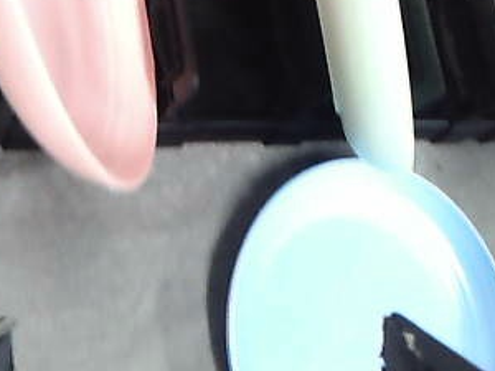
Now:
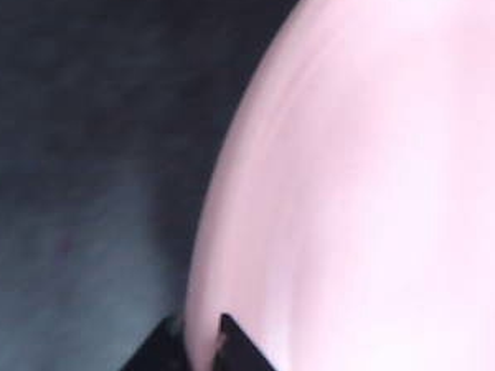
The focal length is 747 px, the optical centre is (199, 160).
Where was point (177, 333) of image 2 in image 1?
on the gripper
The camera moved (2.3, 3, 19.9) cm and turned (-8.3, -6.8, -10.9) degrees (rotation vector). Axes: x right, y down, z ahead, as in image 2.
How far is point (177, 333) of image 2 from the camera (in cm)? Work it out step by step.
Match in image 1: it moves with the camera, so can't triangulate
Estimated depth ≈ 11.4 cm
